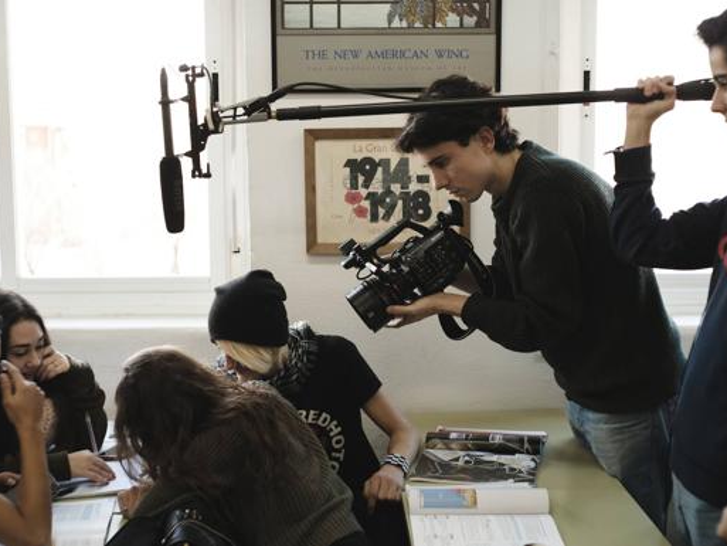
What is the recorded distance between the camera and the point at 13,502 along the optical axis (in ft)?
5.41

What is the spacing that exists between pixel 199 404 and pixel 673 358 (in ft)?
3.10

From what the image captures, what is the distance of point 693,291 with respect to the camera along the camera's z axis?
2860 millimetres

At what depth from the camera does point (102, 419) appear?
2.29 m

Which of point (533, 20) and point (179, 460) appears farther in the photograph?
point (533, 20)

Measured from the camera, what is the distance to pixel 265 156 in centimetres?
258

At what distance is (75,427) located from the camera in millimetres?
2201

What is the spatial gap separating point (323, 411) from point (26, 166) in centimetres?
128

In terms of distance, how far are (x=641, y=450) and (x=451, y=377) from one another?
0.81 m

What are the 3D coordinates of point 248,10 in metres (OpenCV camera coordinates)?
(-0.30, -0.69, 2.54)

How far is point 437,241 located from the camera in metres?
1.95

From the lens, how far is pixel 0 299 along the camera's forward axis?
84.4 inches

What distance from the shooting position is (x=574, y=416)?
208 centimetres

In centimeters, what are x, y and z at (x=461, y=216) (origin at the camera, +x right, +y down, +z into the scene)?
(20, -12, 199)

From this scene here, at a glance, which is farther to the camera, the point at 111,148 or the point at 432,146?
the point at 111,148

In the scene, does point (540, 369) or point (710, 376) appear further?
point (540, 369)

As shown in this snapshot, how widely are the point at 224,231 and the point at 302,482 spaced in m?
1.44

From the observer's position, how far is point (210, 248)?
2.88 metres

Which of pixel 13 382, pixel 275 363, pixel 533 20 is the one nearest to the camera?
pixel 13 382

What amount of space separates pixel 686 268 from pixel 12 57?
6.71 feet

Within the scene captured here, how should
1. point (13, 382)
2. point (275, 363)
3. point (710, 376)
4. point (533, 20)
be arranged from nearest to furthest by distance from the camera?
point (710, 376) → point (13, 382) → point (275, 363) → point (533, 20)

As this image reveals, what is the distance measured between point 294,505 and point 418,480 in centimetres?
53

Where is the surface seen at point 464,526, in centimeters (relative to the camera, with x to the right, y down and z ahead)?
(18, 45, 173)
